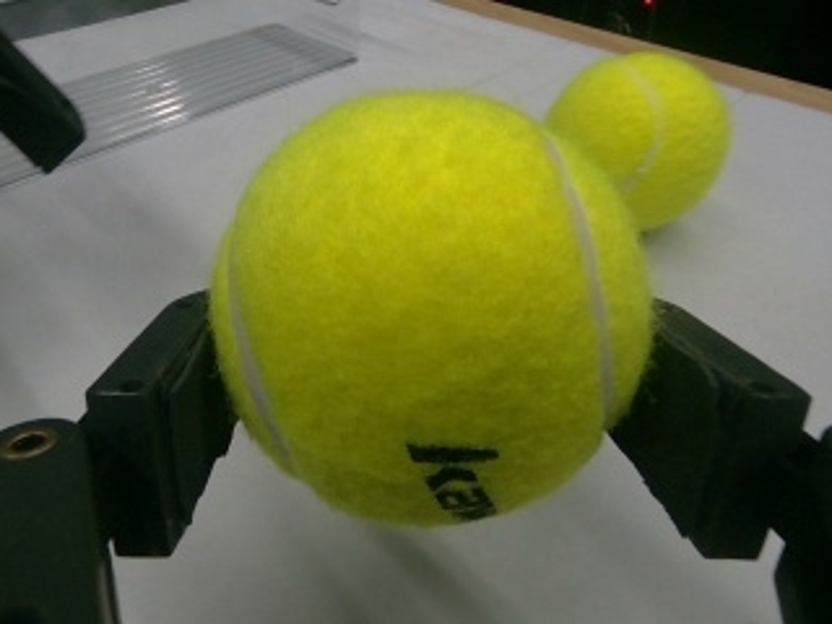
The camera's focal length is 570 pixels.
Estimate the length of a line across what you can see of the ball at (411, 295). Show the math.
True size ≈ 4.7 cm
Edges: (254, 180), (602, 435)
Apparent size = sqrt((602 - 254)^2 + (435 - 180)^2) = 431 px
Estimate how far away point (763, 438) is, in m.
0.06
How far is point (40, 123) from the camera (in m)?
0.17
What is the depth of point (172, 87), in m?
0.33
